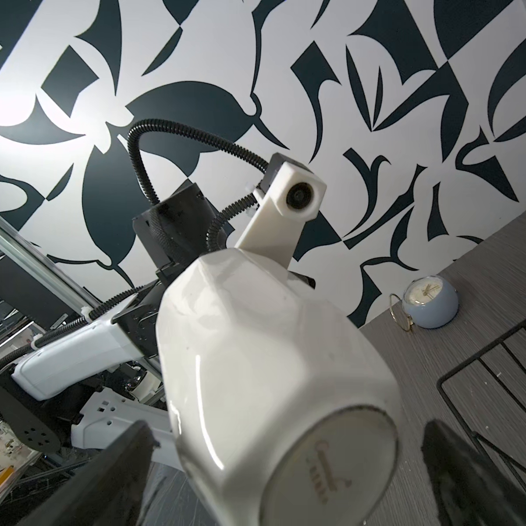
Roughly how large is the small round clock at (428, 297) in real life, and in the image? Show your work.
True size ≈ 8.5 cm
Edge pixels: (422, 278), (438, 326)
Size in the image = sqrt((438 - 422)^2 + (326 - 278)^2) = 51 px
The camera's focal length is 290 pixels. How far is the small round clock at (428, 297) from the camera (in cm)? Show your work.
Distance = focal length * true size / size in the image = 290 * 8.5 / 51 = 48.3 cm
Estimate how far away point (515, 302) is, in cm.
44.0
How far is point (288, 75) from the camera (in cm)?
53.3
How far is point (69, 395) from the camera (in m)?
0.408
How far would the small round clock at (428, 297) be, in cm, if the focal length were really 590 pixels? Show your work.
Distance = focal length * true size / size in the image = 590 * 8.5 / 51 = 98.3 cm
